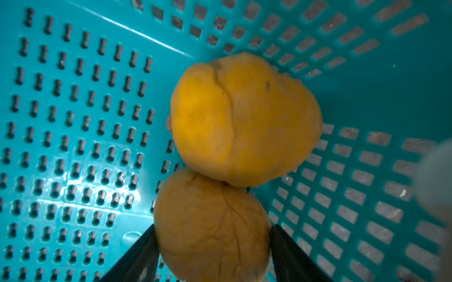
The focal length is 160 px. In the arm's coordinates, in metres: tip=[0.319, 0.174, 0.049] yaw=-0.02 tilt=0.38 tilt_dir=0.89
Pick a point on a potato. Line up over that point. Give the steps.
Potato: at (212, 214)
Where the gripper would land: (218, 231)
Offset right in the image: about -0.006 m
Offset up in the image: about 0.020 m
Image right, in the arm's axes = (cos(yaw), sin(yaw)) = (cos(-0.02), sin(-0.02)) = (1.000, -0.020)
Image up, in the arm's axes = (-sin(yaw), cos(yaw)) = (0.020, 1.000)
Move = offset right * image right + offset up * image up = -0.006 * (1.000, -0.020) + 0.020 * (0.020, 1.000) = (-0.006, 0.020) m
New position = tip + move = (0.319, 0.174) + (-0.006, 0.020) = (0.313, 0.194) m
Distance to move = sqrt((-0.006)^2 + 0.020^2) = 0.021 m
Lined up before moving (within 0.02 m)? 0.021 >= 0.02, so no
